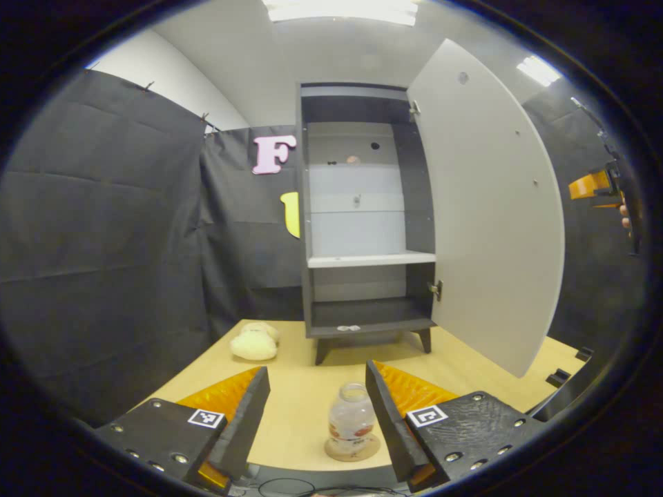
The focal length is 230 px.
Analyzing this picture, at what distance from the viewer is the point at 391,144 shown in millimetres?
918

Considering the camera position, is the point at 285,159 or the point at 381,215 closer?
the point at 381,215

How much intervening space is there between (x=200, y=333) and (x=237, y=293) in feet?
1.227

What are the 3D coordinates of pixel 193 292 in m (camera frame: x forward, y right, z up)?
(1.071, -0.791, -0.289)

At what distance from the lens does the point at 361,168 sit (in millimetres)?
918

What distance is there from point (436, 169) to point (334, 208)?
466mm

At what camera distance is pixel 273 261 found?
4.069ft

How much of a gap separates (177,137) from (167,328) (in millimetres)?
1337

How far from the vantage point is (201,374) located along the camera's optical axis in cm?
48.3

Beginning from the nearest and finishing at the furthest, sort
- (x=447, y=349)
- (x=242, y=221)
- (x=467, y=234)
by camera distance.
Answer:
(x=467, y=234), (x=447, y=349), (x=242, y=221)

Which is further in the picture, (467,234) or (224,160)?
(224,160)

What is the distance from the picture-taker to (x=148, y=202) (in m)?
0.828

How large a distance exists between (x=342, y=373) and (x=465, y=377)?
36.9 centimetres

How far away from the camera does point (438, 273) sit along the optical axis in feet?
1.975

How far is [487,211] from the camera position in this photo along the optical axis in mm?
372

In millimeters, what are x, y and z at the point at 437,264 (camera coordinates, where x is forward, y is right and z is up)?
(610, 320, -54)

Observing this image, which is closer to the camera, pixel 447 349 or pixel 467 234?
pixel 467 234

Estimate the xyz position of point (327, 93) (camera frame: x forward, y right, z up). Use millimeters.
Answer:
(615, 5, 635)

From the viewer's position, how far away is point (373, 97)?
63.1 centimetres

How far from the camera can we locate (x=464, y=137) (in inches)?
15.49

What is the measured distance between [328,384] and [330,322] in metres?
0.230

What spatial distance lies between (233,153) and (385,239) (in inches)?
47.06

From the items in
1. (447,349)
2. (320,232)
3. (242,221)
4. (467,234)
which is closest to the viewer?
(467,234)
